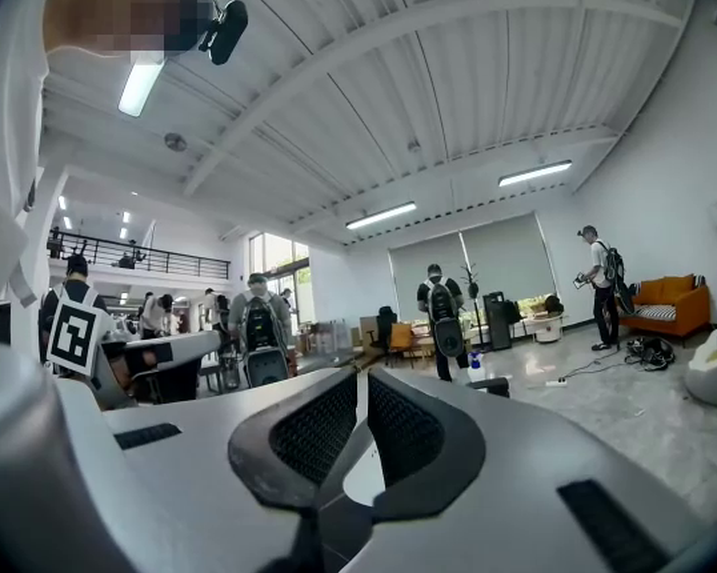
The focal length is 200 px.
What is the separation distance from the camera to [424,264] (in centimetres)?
448.3

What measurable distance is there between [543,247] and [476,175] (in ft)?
7.759

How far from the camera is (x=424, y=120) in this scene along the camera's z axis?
1.610m

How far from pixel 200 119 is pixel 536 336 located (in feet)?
18.243

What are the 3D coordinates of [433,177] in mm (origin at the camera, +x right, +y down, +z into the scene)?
(1036, -1480, 2419)

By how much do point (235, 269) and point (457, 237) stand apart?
616.2 centimetres

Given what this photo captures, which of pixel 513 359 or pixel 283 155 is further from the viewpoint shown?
pixel 513 359

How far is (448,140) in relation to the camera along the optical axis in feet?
6.243

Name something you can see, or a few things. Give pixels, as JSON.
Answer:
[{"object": "orange sofa", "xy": [672, 303]}, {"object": "bottle", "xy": [473, 360]}]

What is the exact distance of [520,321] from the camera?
3298 mm

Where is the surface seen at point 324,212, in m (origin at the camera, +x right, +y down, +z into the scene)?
(-0.582, -1.247, 3.233)

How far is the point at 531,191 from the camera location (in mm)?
3139

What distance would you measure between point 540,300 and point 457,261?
1964 mm

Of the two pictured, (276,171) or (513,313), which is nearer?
(276,171)

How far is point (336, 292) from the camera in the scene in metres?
5.095

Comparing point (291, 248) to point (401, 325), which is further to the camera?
point (291, 248)

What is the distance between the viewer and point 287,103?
127.8 centimetres

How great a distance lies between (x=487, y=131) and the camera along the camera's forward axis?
170.9 cm
